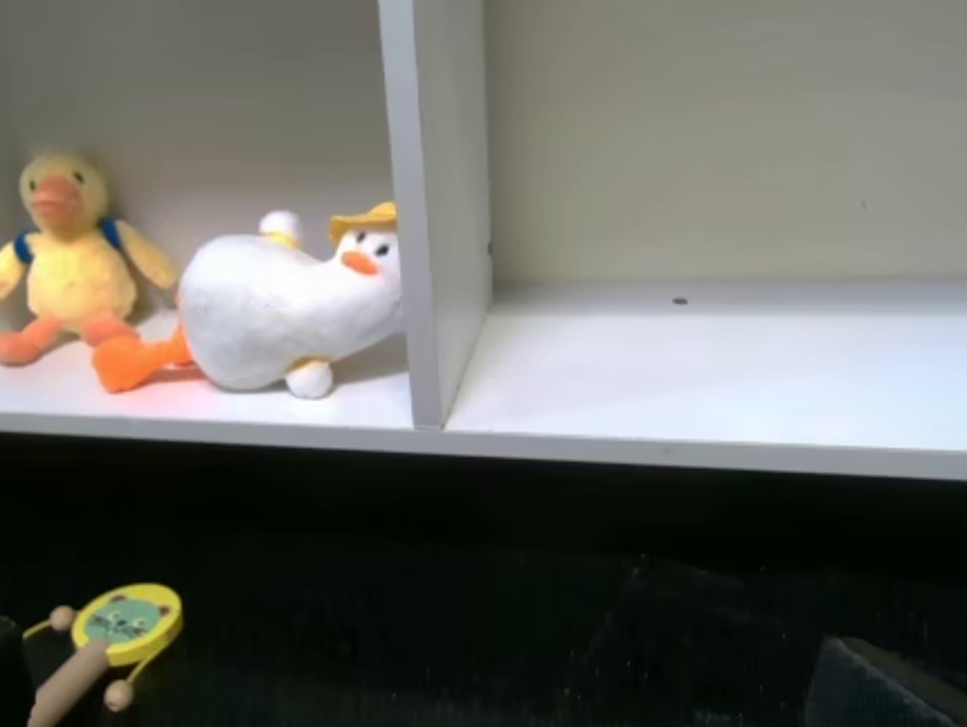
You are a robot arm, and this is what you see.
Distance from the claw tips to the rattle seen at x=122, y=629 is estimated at 0.275 m.
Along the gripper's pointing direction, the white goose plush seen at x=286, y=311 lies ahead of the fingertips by 0.250 m.
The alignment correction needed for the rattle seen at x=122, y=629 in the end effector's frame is 0.122 m left and 0.174 m down.
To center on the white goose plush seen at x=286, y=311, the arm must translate left.
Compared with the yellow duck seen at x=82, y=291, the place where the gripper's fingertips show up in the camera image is lower.
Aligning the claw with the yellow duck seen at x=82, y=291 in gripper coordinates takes 0.189 m left and 0.074 m down.
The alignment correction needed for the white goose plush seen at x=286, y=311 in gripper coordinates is 0.048 m left and 0.048 m down.
